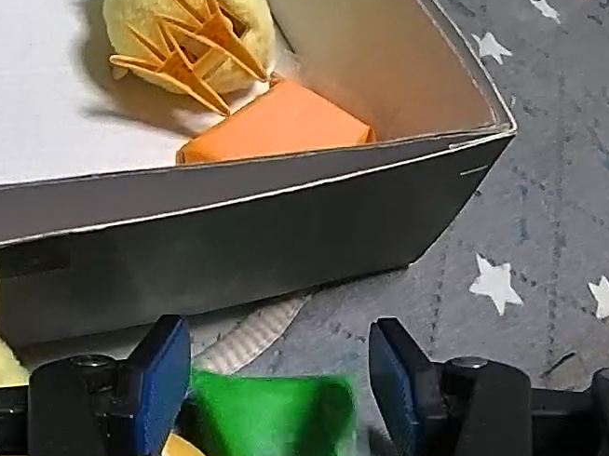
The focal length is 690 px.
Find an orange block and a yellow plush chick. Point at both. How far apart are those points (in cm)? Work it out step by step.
Orange block: pixel (290, 117), depth ≈ 23.3 cm
Yellow plush chick: pixel (186, 12), depth ≈ 21.4 cm
Gap in the image plane ≈ 4.6 cm
Depth gap = 23.3 - 21.4 = 1.9 cm
Distance = √(gap in the image plane² + depth gap²) = √(4.6² + 1.9²) = 5.0 cm
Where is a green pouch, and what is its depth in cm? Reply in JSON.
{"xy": [279, 436], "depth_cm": 15.6}
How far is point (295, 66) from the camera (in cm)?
29.1
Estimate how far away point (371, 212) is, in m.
0.185
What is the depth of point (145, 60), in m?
0.222
